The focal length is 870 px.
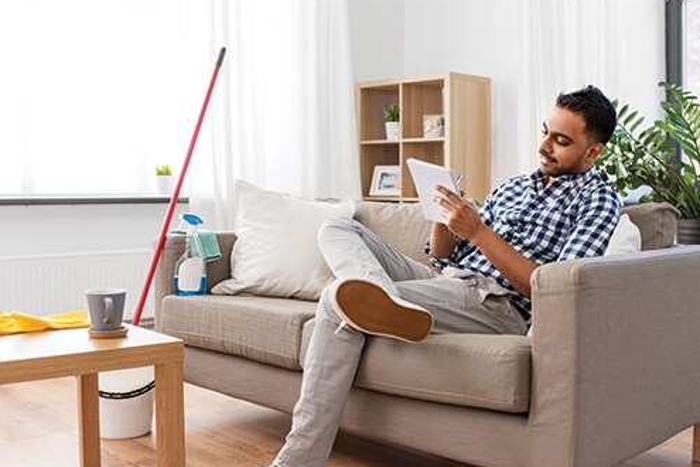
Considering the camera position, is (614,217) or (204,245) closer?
(614,217)

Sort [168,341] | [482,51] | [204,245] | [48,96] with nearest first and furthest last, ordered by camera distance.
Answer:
[168,341]
[204,245]
[48,96]
[482,51]

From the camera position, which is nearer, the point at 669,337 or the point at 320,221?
the point at 669,337

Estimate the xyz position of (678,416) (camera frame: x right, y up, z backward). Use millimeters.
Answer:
(780, -435, -2077)

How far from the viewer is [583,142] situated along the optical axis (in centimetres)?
215

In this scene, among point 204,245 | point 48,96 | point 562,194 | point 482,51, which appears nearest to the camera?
point 562,194

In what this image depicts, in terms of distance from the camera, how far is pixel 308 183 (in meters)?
4.50

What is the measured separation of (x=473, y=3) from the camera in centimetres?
471

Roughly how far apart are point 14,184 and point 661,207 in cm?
279

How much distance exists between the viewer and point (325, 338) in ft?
6.58

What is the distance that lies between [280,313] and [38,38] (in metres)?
2.22

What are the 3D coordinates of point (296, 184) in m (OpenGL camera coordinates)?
(-0.28, 0.25, -4.46)

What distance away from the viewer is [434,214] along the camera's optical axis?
2.19 meters

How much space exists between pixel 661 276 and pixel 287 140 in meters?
2.75

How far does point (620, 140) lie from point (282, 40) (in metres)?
1.79

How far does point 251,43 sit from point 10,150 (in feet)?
4.13

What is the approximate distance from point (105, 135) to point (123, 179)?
0.23 meters

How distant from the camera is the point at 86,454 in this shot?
7.21 feet

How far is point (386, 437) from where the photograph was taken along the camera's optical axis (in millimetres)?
2067

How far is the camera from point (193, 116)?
4.12 m

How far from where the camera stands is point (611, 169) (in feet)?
11.7

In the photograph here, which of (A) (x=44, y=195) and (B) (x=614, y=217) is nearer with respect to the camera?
(B) (x=614, y=217)

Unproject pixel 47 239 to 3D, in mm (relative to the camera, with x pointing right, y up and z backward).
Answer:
(-1345, -28, -3833)
